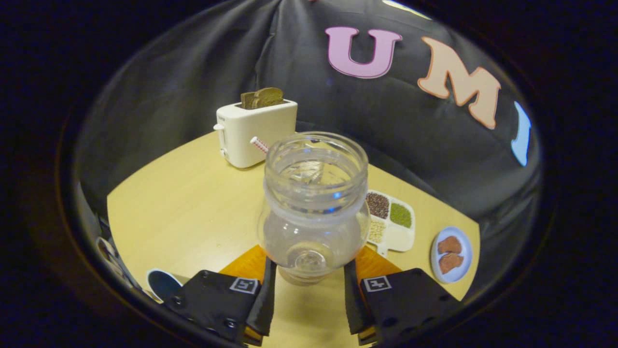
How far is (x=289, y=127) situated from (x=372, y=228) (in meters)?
0.376

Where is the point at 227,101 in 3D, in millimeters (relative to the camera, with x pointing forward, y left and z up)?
(686, 483, 506)

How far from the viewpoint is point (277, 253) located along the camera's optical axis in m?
0.087

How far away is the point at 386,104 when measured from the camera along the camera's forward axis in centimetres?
45.9

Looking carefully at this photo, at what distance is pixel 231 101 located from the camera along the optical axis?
0.709 meters

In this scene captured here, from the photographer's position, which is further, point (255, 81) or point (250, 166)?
point (255, 81)

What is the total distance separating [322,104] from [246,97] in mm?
372

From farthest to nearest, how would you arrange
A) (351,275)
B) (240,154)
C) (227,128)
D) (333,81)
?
(333,81)
(240,154)
(227,128)
(351,275)

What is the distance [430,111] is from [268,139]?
52.7 centimetres

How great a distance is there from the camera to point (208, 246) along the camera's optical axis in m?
0.222

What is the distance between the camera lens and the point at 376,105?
0.488m

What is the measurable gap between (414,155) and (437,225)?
308 millimetres

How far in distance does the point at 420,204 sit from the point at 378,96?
17.23 inches

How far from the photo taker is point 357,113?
555 mm

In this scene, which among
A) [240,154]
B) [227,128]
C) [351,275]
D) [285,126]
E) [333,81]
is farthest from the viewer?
[333,81]

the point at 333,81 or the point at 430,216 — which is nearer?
the point at 430,216

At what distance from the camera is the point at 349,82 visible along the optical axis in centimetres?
48.8

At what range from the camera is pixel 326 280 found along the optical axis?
210 millimetres

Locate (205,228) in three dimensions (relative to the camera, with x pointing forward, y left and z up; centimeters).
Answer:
(24.7, 21.3, -11.1)

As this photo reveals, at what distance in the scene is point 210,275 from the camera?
6.2 cm

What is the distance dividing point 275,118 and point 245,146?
0.114 metres

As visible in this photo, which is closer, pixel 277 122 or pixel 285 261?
pixel 285 261

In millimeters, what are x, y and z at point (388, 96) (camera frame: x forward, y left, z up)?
(437, -263, 337)
